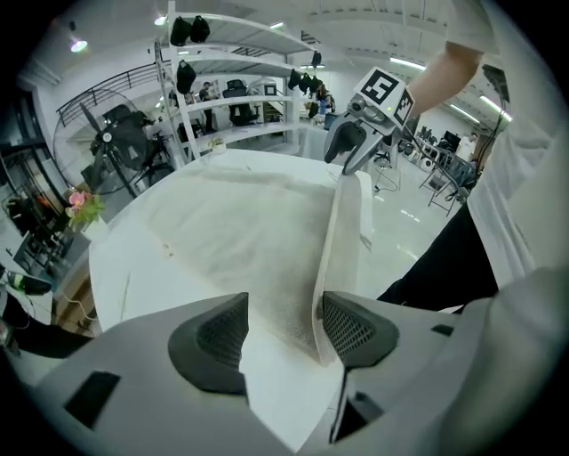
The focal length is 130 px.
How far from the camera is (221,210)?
10.58 inches

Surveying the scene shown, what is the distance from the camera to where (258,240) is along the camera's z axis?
0.216 m

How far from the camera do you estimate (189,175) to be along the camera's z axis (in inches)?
15.69

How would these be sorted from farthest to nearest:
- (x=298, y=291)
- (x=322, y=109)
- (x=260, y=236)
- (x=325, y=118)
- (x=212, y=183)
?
(x=322, y=109)
(x=325, y=118)
(x=212, y=183)
(x=260, y=236)
(x=298, y=291)

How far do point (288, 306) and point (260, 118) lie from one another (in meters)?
3.331

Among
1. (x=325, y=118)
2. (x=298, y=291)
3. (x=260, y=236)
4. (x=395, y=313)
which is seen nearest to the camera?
(x=395, y=313)

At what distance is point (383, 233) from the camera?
1222 millimetres

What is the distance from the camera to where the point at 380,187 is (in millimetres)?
1793

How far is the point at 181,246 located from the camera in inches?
8.17

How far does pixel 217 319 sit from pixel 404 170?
3802 millimetres

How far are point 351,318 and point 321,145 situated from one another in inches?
69.45

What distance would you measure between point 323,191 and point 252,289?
25.5cm

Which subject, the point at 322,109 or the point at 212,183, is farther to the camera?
the point at 322,109

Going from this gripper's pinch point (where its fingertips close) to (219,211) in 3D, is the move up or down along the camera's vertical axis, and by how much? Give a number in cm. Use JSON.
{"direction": "up", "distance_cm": 8.8}

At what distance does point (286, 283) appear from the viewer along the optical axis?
0.168 metres

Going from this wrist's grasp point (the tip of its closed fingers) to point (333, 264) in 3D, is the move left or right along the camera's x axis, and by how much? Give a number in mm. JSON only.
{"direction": "right", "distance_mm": 45}

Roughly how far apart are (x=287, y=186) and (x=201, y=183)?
0.859 feet

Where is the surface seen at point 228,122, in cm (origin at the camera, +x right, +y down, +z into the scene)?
(-107.6, -203.7, 209.4)

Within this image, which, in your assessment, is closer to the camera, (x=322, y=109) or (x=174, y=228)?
(x=174, y=228)

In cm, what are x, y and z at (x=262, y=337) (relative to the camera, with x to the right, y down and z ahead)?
(-2.5, 12.4, 12.5)

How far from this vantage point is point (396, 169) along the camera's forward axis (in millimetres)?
2300

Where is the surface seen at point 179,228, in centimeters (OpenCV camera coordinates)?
(-21.7, 0.1, 23.5)

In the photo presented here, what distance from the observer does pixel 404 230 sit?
1245 mm

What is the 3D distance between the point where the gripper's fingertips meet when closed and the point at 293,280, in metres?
0.063

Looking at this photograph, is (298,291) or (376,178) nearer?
(298,291)

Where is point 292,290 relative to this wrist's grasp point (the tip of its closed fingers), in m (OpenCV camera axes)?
(0.002, 0.027, 0.051)

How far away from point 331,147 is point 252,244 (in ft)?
0.788
